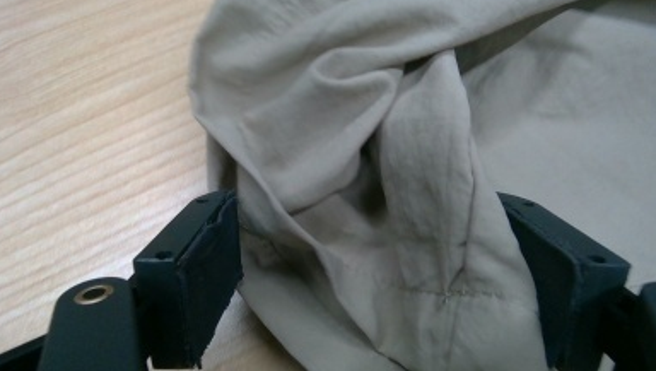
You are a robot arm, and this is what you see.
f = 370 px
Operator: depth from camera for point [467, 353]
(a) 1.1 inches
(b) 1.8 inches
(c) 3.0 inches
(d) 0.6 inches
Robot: c
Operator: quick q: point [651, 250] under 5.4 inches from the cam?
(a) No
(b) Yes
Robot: b
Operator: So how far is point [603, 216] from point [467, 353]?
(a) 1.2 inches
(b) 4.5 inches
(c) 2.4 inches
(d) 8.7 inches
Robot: c
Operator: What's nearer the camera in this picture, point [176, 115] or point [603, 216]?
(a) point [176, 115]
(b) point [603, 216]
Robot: b
